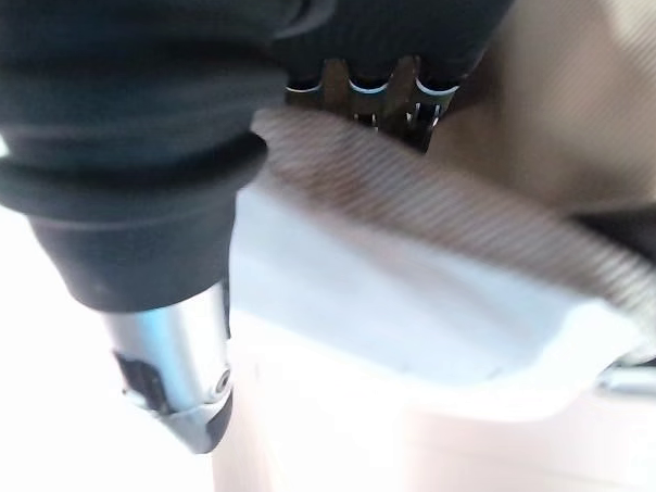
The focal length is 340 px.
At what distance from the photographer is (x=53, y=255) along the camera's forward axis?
0.07 m

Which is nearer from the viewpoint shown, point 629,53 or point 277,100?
point 277,100

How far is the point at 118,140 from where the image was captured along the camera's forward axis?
0.05 m

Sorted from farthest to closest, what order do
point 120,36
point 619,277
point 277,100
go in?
point 619,277 > point 277,100 > point 120,36

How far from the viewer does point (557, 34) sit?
137mm

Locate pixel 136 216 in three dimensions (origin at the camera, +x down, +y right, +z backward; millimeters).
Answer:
(-5, -34, -60)

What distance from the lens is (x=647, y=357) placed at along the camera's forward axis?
0.13 m

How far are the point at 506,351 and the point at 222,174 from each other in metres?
0.10

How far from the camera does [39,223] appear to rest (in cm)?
6.0

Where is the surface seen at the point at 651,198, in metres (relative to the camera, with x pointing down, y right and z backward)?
(-0.017, 0.116, -0.126)

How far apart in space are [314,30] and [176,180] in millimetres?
45

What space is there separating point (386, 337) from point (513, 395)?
4.6 cm

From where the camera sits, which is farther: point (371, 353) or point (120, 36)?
point (371, 353)

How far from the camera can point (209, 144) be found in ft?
0.20

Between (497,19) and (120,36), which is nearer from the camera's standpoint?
(120,36)

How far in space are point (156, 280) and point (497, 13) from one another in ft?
0.30

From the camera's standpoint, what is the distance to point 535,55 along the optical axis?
0.14m

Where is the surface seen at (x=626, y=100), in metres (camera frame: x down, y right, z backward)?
(-0.052, 0.107, -0.127)

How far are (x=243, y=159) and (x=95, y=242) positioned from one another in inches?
1.26

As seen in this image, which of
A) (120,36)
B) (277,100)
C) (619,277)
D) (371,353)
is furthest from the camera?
(371,353)

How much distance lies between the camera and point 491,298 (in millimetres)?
104

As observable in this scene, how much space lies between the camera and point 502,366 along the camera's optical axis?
0.11m

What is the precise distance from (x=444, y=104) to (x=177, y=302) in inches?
3.95
